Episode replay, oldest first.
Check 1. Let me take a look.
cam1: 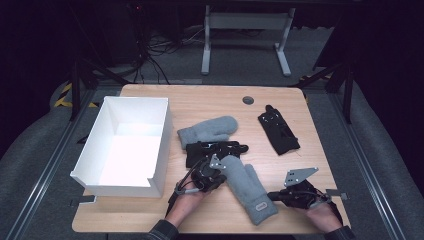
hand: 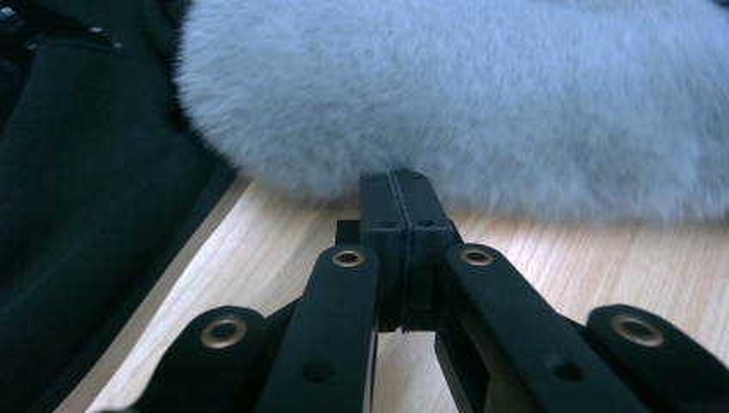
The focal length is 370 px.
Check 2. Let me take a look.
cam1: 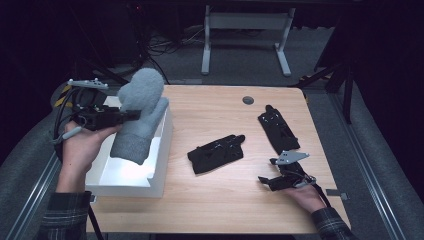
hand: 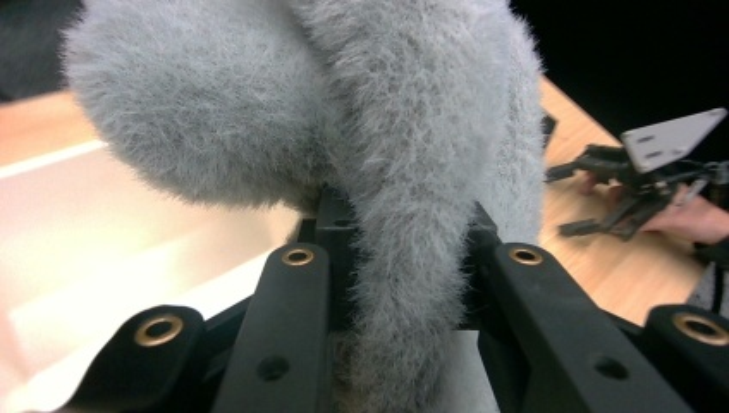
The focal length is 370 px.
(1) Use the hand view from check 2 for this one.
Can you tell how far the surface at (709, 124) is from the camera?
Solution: 14.9 inches
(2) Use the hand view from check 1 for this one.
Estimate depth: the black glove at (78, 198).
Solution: 4.0 inches
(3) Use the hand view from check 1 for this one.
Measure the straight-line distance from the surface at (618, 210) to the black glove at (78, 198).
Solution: 6.1 inches
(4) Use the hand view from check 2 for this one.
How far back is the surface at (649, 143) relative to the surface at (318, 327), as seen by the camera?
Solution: 13.3 inches
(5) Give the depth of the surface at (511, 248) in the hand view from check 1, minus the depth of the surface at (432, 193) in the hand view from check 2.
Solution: 1.4 inches
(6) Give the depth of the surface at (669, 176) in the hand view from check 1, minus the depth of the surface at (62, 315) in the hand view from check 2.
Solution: -7.2 inches
